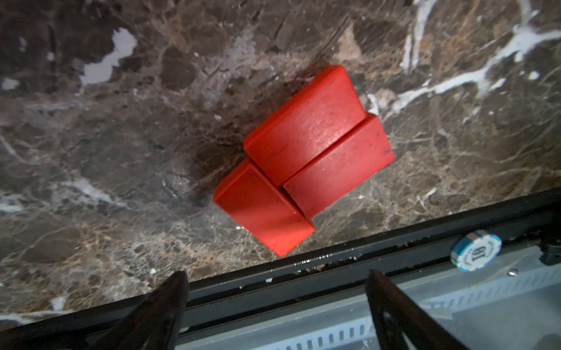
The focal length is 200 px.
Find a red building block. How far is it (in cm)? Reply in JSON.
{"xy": [248, 197], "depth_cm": 10.8}
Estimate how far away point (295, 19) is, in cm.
9.2
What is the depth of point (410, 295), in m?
0.190
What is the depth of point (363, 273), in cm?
17.0
